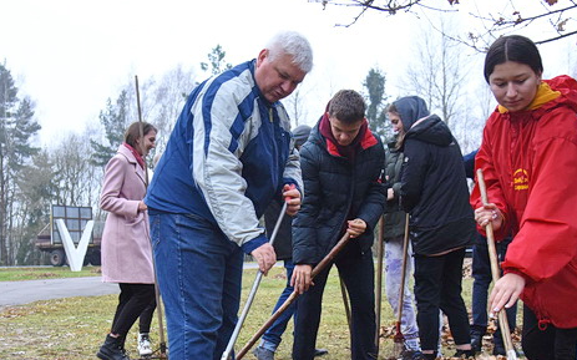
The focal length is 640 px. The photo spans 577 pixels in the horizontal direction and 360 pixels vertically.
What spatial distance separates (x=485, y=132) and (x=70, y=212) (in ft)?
109

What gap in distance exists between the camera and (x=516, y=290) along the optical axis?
272 cm

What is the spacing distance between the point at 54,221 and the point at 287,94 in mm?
31227

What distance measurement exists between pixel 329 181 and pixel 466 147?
126ft

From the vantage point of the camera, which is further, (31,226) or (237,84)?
(31,226)

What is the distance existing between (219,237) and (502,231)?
4.84ft

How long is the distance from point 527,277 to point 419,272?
8.09 ft

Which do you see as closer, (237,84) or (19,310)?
(237,84)

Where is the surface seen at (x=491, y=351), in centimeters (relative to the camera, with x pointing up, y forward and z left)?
(-166, 628, -195)

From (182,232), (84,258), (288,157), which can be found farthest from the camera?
(84,258)

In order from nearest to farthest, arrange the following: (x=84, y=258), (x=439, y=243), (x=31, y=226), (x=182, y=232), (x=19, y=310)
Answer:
1. (x=182, y=232)
2. (x=439, y=243)
3. (x=19, y=310)
4. (x=84, y=258)
5. (x=31, y=226)

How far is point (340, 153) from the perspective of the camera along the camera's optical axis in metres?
4.64

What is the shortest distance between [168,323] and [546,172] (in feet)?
6.33

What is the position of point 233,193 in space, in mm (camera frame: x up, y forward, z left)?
(-68, 3145, 271)

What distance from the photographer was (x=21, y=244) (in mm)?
48123

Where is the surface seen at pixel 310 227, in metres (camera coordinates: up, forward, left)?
(-0.34, 4.59, -0.15)

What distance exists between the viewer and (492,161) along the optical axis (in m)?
3.45

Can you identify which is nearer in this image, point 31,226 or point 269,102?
point 269,102

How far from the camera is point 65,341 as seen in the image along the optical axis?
6.91 metres

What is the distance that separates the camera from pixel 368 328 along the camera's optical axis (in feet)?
15.3

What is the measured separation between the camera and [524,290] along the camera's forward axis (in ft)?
9.79

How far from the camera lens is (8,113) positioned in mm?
49211

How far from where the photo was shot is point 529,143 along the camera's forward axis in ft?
10.3
